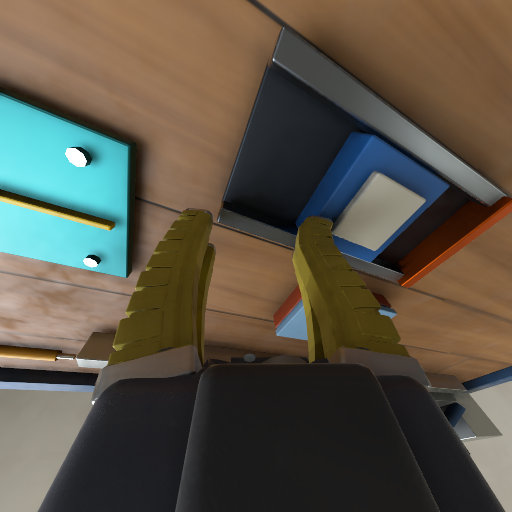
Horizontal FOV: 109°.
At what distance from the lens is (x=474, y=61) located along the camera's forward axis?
12.2cm

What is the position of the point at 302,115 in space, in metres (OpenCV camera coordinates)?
(0.032, -0.095, 0.123)

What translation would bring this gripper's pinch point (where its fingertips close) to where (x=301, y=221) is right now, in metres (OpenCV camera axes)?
(0.041, -0.017, 0.016)

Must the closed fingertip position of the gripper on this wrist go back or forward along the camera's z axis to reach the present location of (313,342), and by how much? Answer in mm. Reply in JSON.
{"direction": "back", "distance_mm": 51}

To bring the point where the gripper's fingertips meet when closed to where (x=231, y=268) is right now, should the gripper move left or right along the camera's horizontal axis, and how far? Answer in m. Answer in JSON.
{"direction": "left", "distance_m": 0.030}

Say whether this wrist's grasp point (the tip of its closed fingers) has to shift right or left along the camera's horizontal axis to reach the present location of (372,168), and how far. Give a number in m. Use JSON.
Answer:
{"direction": "right", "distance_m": 0.078}

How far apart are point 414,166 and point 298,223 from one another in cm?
8.6

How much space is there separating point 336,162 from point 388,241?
8.5 cm

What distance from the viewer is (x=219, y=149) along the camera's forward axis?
0.142m

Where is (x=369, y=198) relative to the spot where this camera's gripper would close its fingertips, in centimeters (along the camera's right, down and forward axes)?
(7.9, -2.7, -1.9)

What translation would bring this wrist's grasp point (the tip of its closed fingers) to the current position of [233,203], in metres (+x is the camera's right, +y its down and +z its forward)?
(-0.019, -0.032, 0.012)

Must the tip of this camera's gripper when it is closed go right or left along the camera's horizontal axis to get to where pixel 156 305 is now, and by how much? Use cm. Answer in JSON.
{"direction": "left", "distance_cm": 3.7}

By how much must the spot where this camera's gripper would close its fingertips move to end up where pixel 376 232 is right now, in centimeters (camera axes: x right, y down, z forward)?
(9.7, -0.5, -0.1)

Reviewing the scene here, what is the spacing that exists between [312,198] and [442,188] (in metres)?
0.092

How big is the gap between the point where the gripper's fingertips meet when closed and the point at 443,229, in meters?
0.195

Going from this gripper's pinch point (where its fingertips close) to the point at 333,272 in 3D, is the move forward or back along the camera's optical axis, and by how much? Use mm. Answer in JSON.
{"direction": "back", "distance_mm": 58}

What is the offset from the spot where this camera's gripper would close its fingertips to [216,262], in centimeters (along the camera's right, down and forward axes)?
(-4.6, 2.1, 6.7)

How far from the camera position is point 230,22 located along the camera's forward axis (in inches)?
4.09

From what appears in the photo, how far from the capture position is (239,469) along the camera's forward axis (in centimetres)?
2.2

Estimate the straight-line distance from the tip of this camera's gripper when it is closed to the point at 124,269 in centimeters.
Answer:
15.1
